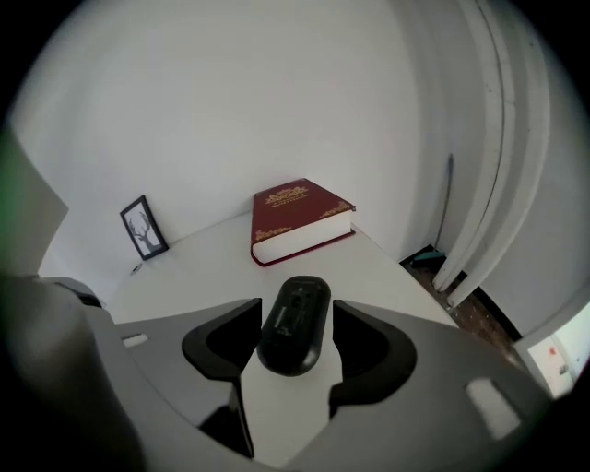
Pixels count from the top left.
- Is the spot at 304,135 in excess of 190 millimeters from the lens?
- yes
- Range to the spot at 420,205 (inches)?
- 26.3 inches
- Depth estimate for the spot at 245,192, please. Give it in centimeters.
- 42.1 centimeters
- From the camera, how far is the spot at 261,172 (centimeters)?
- 40.4 centimeters
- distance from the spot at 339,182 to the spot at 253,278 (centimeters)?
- 43.9 centimeters
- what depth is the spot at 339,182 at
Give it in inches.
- 19.0 inches
